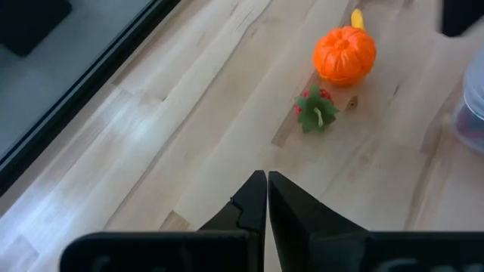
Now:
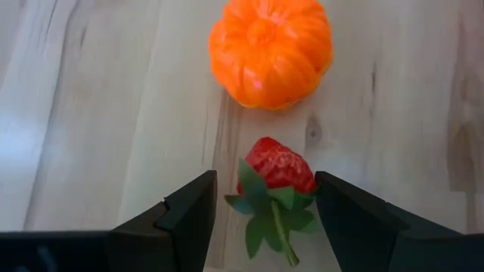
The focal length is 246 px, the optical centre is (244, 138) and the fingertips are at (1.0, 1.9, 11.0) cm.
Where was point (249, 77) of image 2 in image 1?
[329, 59]
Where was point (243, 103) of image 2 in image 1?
[322, 75]
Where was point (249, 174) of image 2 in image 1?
[315, 91]
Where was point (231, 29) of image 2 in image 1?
[328, 40]
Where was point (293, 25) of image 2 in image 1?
[356, 43]
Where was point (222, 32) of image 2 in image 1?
[324, 40]
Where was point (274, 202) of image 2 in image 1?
[319, 109]
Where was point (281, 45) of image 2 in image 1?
[348, 50]
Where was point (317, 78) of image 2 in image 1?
[361, 72]
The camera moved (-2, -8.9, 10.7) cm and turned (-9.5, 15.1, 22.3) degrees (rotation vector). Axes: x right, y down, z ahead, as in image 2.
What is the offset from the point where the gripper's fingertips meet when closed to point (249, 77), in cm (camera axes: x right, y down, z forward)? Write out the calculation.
Match in image 1: (329, 59)
Lens distortion: small
Without the rotation = (329, 59) rotated by (9.5, -15.1, -22.3) degrees = (221, 0)
Shift in y = 0 - 77 = -77 px
Pixels from centre = 0 - 138 = -138 px
Depth = (focal length * move down - pixels from centre * move ahead) / shift = (246 * (-8.9) - (-138) * 10.7) / (-77) = (-2189.4 - (-1476.6)) / (-77) = -712.8 / (-77) = 9.3 cm
Right of the camera = (x - centre x) * depth / focal length = (249 - 244) * 9.3 / 246 = 0.2 cm
Down from the camera = (y - centre y) * depth / focal length = (77 - 138) * 9.3 / 246 = -2.3 cm
From the fingertips = (right, down, depth) - fingertips = (0.2, -2.3, 9.3) - (1.0, 1.9, 11.0) = (-0.8, -4.2, -1.7) cm
Between the fingers? no
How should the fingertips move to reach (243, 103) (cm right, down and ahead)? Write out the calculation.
Match in image 1: (322, 75)
Lens distortion: small
Without the rotation = (322, 75) rotated by (9.5, -15.1, -22.3) degrees = (221, 19)
Shift in y = 19 - 103 = -84 px
Pixels from centre = 19 - 138 = -119 px
Depth = (focal length * move down - pixels from centre * move ahead) / shift = (246 * (-8.9) - (-119) * 10.7) / (-84) = (-2189.4 - (-1273.3)) / (-84) = -916.1 / (-84) = 10.9 cm
Right of the camera = (x - centre x) * depth / focal length = (243 - 244) * 10.9 / 246 = 0.0 cm
Down from the camera = (y - centre y) * depth / focal length = (103 - 138) * 10.9 / 246 = -1.6 cm
From the fingertips = (right, down, depth) - fingertips = (0.0, -1.6, 10.9) - (1.0, 1.9, 11.0) = (-1.0, -3.5, -0.1) cm
Between the fingers? no
